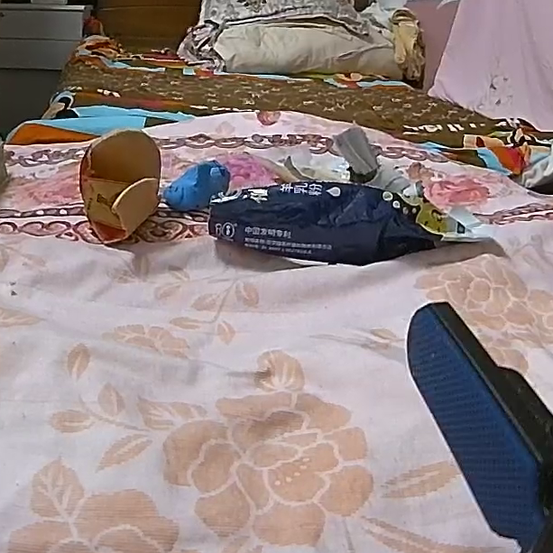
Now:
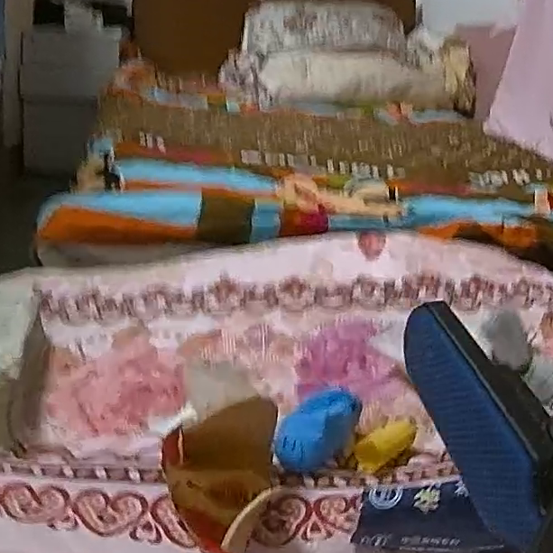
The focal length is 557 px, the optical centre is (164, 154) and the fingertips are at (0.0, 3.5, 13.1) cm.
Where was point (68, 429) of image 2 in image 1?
[20, 202]
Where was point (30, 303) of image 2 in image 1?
out of view
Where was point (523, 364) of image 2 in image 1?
[372, 170]
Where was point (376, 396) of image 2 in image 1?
[249, 184]
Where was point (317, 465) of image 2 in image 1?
[193, 207]
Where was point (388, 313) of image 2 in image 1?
[270, 150]
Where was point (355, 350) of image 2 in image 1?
[242, 171]
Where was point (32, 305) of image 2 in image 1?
out of view
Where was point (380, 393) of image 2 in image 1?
[252, 183]
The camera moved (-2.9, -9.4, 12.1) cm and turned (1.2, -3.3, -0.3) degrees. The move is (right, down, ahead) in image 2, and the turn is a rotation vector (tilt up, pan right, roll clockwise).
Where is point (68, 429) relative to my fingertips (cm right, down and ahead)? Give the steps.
Same point in image 1: (20, 202)
Lens distortion: too large to triangulate
Depth by eye ≈ 24.2 cm
Right of the camera ≈ -4.7 cm
Down from the camera ≈ 13.3 cm
From the fingertips = (right, down, depth) - fingertips = (-4.7, 13.3, 24.2) - (0.0, 3.5, 13.1) = (-4.7, 9.8, 11.1) cm
Between the fingers? no
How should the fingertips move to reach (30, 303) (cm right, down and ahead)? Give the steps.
Same point in image 1: out of view, so can't triangulate
Depth by eye ≈ 32.7 cm
Right of the camera ≈ -8.3 cm
Down from the camera ≈ 9.2 cm
From the fingertips = (right, down, depth) - fingertips = (-8.3, 9.2, 32.7) - (0.0, 3.5, 13.1) = (-8.3, 5.7, 19.6) cm
Between the fingers? no
